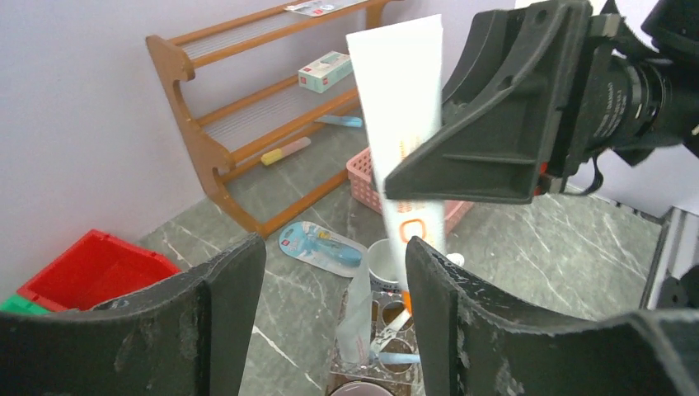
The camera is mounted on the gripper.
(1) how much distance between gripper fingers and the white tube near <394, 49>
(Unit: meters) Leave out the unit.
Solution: 0.100
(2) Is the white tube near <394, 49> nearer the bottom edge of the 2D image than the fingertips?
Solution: no
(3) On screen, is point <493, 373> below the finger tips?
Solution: yes
